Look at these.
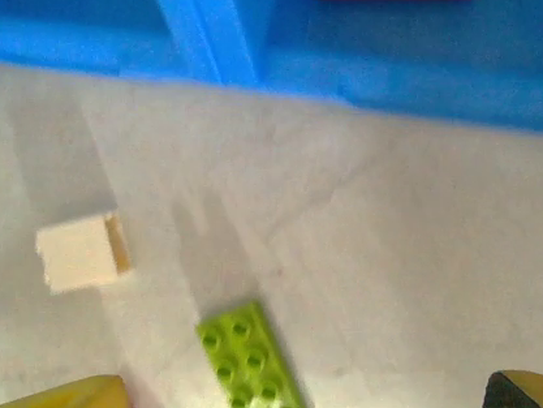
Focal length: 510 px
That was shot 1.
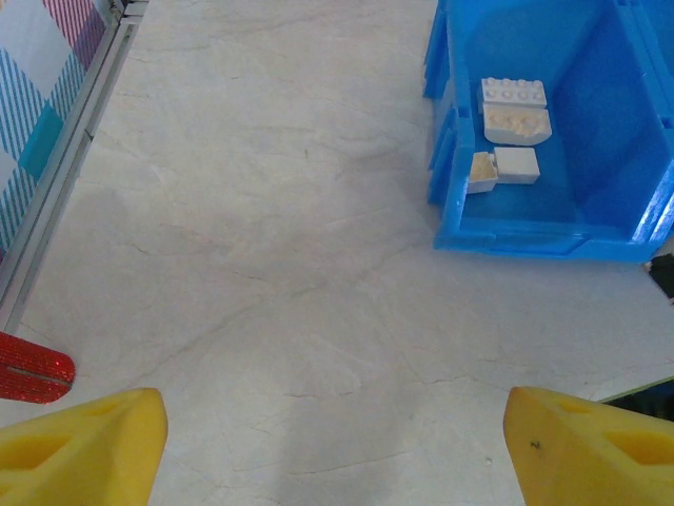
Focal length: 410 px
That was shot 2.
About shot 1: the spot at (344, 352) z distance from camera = 9.2 inches
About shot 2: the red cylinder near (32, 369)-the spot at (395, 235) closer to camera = The red cylinder near (32, 369)
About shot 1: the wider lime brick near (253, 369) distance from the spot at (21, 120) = 6.7 inches
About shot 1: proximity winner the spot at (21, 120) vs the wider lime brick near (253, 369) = The wider lime brick near (253, 369)
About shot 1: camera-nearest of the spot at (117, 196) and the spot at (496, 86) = The spot at (496, 86)
